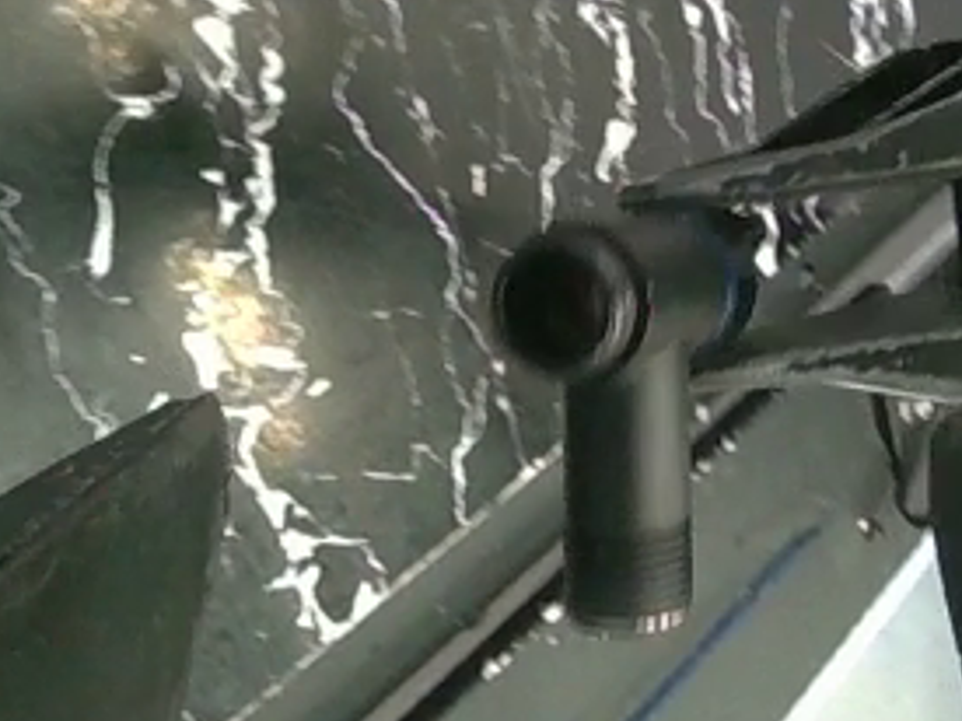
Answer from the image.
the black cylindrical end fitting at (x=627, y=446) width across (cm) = 1.8
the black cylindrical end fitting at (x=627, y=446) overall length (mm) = 41
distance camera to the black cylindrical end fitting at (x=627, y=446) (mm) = 206
